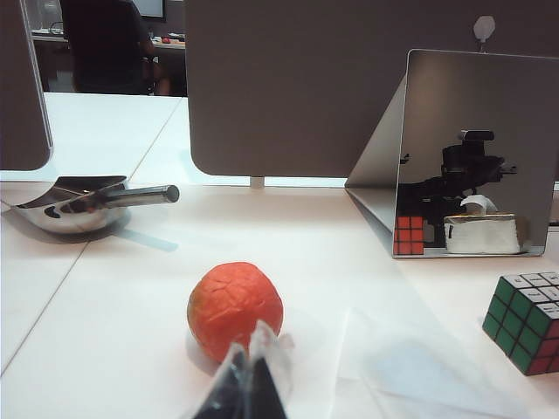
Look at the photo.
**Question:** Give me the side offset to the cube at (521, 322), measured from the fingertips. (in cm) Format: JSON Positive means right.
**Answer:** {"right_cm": 19.5}

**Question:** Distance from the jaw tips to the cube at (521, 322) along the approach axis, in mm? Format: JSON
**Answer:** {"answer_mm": 172}

